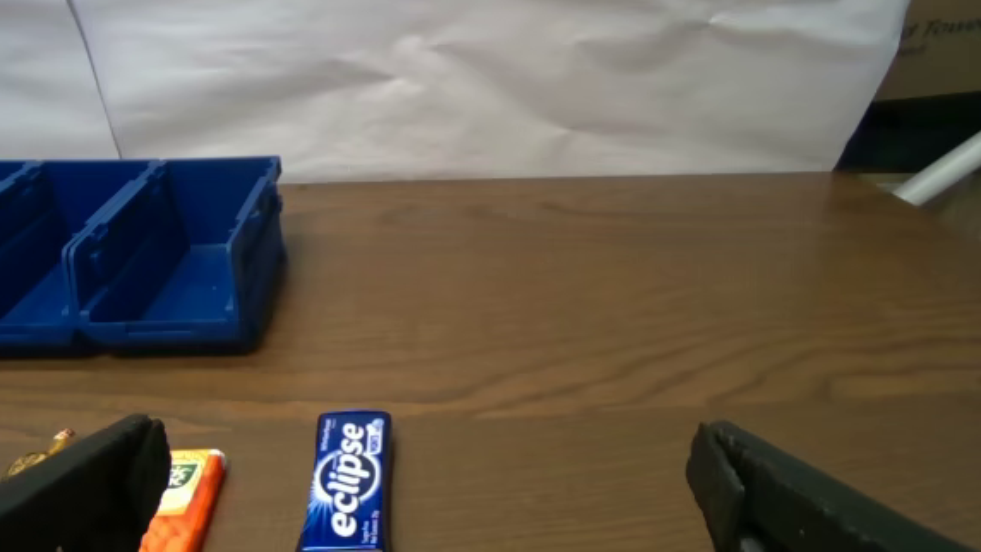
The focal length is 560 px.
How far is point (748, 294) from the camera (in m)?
0.439
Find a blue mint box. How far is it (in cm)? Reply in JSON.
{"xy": [352, 474], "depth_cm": 26.4}
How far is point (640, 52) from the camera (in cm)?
55.8
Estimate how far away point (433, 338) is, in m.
0.388
